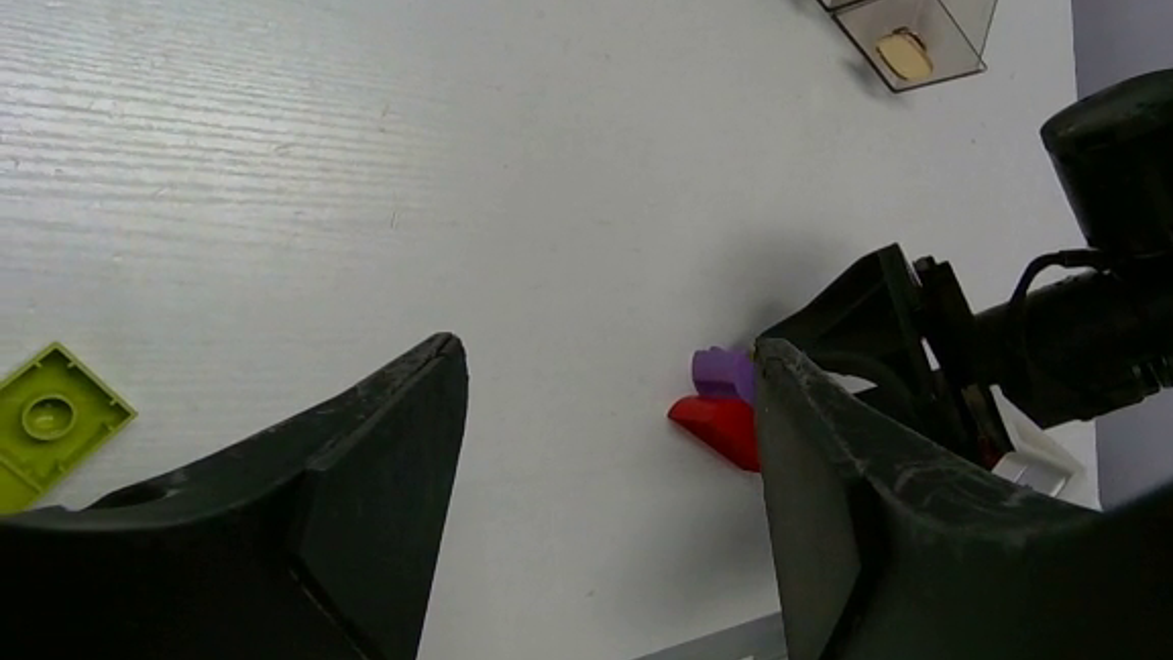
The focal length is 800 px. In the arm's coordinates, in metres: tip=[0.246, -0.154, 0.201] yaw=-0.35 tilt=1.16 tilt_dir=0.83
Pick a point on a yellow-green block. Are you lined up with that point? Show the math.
Yellow-green block: pixel (62, 414)
Spot straight below the gripper: (289, 361)
Offset right in the image ≈ -0.069 m
Offset up in the image ≈ -0.017 m
Image right, in the arm's axes = (cos(yaw), sin(yaw)) = (cos(-0.35), sin(-0.35)) = (0.939, -0.343)
Image up, in the arm's axes = (-sin(yaw), cos(yaw)) = (0.343, 0.939)
Move = offset right × image right + offset up × image up = -0.069 × (0.939, -0.343) + (-0.017) × (0.343, 0.939) = (-0.071, 0.008) m
Target = tip + move = (0.246, -0.154) + (-0.071, 0.008) = (0.175, -0.146) m
Distance to move = √((-0.071)² + 0.008²) = 0.071 m
Lined up (within 0.02 m)? 0.071 ≥ 0.02, so no
